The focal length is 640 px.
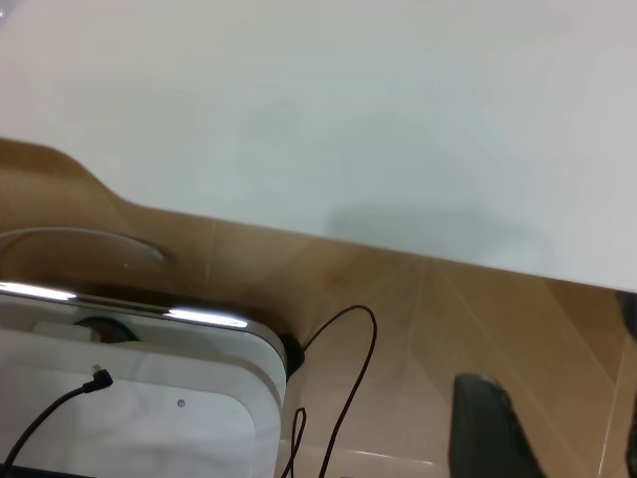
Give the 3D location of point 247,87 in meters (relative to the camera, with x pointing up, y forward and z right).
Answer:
(0.092, 0.390, -0.043)

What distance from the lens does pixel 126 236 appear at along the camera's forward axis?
1139 mm

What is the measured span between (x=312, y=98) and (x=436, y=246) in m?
0.122

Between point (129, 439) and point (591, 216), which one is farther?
point (129, 439)

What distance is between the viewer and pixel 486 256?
0.409 m

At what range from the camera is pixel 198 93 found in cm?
38.9

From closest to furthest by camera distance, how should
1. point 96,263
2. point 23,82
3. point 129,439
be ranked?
point 23,82 → point 129,439 → point 96,263

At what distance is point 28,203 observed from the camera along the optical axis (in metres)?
1.121

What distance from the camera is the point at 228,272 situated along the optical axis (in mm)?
1149

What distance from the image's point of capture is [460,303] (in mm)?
1181

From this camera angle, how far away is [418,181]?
40.1cm

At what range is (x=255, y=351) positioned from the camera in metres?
0.861

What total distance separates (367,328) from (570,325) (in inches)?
14.88

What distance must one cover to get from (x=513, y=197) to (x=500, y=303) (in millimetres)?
821

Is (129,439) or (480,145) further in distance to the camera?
(129,439)

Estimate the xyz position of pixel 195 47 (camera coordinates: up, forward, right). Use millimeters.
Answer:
(115, 386, -74)

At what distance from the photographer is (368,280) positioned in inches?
46.00

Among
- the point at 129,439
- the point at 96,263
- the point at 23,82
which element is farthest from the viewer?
the point at 96,263

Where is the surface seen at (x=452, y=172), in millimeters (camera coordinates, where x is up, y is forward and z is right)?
(42, 401, 84)

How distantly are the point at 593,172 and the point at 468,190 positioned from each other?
7.8cm

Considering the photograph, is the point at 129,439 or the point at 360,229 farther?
the point at 129,439

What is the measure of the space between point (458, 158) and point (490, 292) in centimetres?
82.8

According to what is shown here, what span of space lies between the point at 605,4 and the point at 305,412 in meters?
0.948
